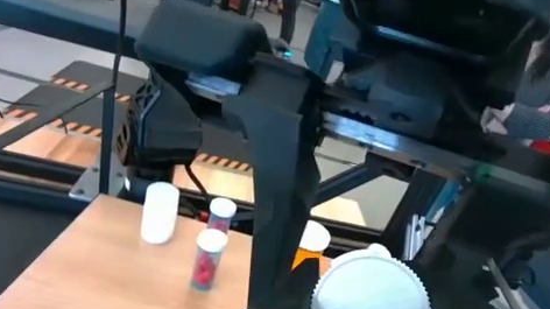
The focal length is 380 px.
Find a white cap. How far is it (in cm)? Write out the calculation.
Pixel: (162, 194)
Opposite edges: (154, 242), (165, 182)
Span in the image = √((165 − 154)² + (242 − 182)²) = 61 px
Real span ≈ 6.7 cm
Distance from the camera = focal length × real span / span in the image = 380 × 6.7 / 61 = 41.7 cm
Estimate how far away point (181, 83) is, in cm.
14.1
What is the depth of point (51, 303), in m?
0.311
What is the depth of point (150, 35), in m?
0.126
